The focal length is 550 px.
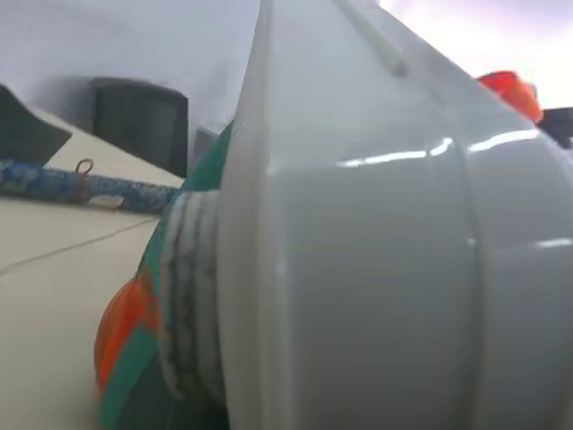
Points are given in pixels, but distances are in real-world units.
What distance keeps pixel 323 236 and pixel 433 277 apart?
0.011m

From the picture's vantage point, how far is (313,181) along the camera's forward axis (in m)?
0.056

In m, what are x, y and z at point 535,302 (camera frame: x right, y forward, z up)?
(0.024, 0.053, -0.008)

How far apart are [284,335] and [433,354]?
14mm

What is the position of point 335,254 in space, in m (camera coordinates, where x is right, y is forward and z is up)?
(0.005, 0.053, -0.004)

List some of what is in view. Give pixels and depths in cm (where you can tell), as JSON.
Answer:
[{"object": "white box", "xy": [408, 314], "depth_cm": 5.2}, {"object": "backpack", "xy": [139, 341]}]

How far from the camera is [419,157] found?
2.38 inches

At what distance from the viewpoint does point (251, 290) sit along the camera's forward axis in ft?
0.178

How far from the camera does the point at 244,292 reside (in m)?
0.055

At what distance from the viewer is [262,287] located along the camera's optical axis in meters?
0.053

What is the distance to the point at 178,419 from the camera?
61 millimetres

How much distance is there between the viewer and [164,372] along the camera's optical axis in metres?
0.061

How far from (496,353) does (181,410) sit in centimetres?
3.5

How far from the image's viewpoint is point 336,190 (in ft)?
0.183
